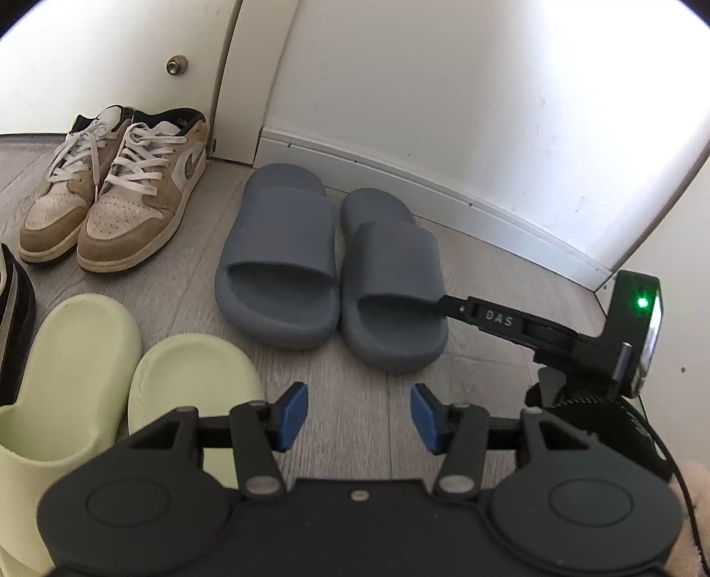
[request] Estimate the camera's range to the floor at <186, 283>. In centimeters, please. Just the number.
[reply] 27.3
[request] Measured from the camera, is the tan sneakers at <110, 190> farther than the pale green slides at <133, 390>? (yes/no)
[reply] Yes
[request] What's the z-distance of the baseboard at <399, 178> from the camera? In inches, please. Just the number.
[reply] 17.3
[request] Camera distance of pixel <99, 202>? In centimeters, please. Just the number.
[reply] 22.7
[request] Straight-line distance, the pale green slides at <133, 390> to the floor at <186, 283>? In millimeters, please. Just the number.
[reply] 125
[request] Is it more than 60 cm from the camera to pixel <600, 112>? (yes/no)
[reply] No
